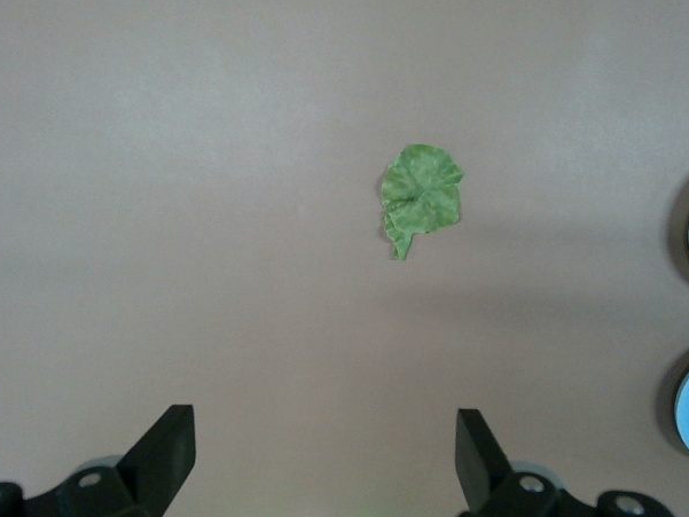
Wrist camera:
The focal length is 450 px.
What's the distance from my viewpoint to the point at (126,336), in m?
~0.624 m

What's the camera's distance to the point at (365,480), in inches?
~25.5 in

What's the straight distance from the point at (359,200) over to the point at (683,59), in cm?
~42.8 cm

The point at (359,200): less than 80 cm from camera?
yep

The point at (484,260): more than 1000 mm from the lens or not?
nope

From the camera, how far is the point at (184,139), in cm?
~57.0 cm

